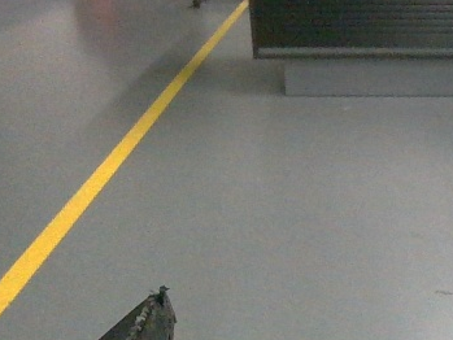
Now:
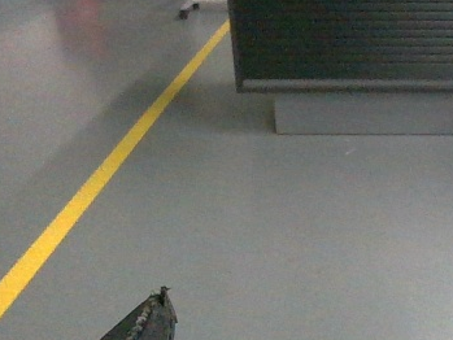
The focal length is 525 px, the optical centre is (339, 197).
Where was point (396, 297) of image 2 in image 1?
[391, 230]
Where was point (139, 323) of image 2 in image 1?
on the gripper
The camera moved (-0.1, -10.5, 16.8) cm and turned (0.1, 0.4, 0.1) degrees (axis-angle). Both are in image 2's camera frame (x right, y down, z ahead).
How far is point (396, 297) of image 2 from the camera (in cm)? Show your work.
Same point in image 1: (391, 230)
Lens distortion: small
Corrected for the turn = (391, 230) rotated by (-0.1, -0.4, -0.1) degrees = (387, 231)
Disparity in y = 231 - 297 = -66 px
Pixels from centre = 231 - 197 = 34 px
Depth = (focal length * move down - pixels from centre * move ahead) / disparity = (525 * (-10.5) - 34 * 16.8) / (-66) = (-5512.5 - 571.2) / (-66) = -6083.7 / (-66) = 92.2 cm
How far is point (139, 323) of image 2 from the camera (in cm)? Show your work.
Same point in image 1: it moves with the camera, so can't triangulate
Depth by eye: about 8.6 cm
